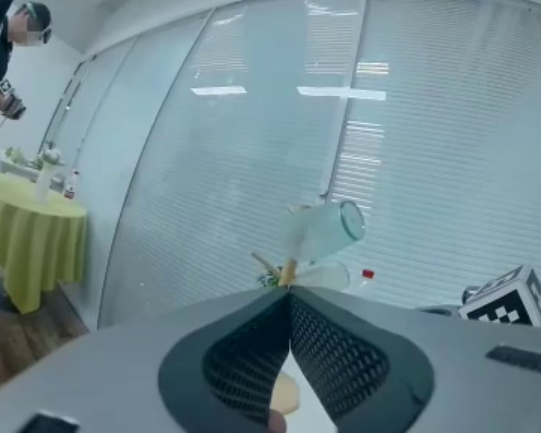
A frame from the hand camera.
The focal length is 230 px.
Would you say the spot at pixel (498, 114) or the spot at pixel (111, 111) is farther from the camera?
the spot at pixel (111, 111)

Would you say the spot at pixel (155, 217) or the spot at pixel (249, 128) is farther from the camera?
the spot at pixel (155, 217)

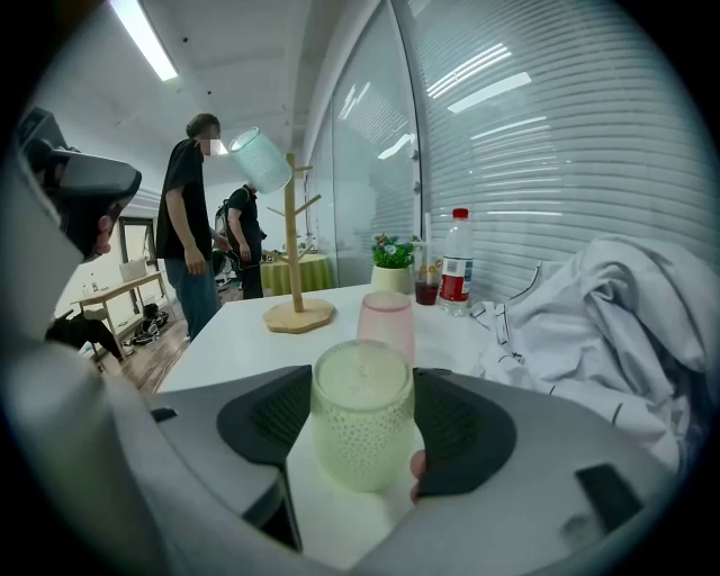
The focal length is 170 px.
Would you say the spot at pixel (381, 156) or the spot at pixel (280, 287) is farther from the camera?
the spot at pixel (280, 287)

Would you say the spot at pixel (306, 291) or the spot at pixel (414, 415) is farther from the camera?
the spot at pixel (306, 291)

